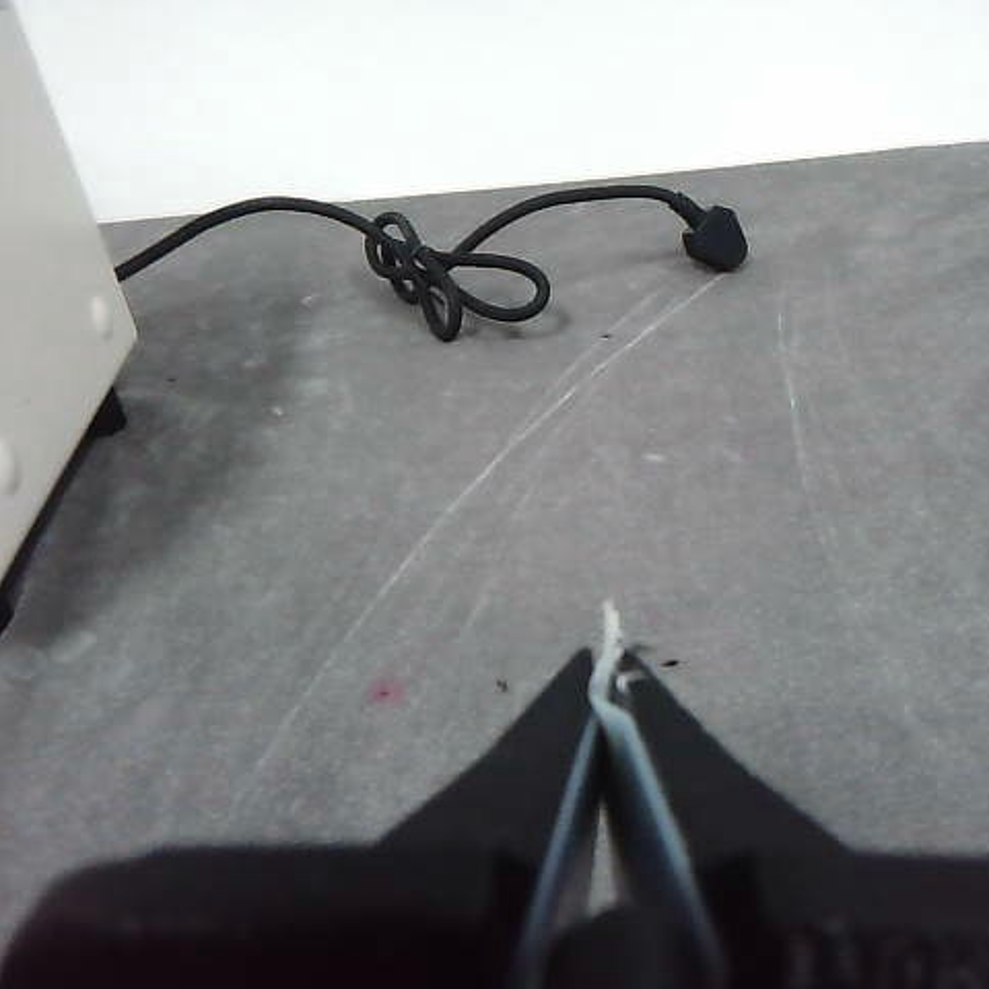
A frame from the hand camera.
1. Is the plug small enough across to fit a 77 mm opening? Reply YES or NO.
YES
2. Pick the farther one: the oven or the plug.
Farther: the plug
